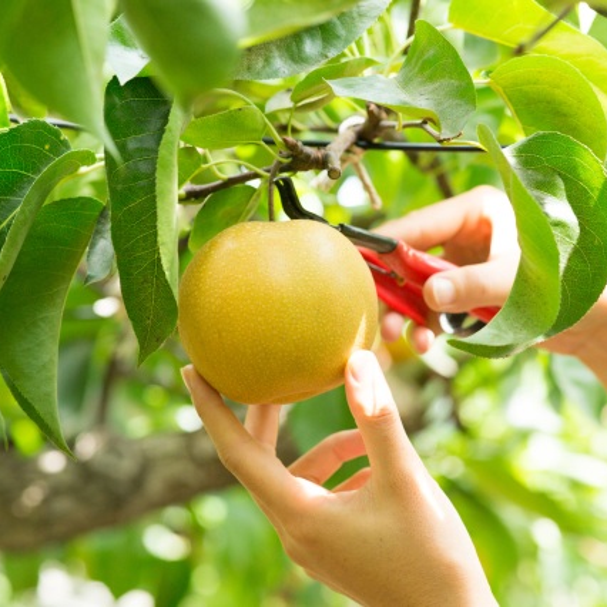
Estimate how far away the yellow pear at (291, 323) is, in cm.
53.1
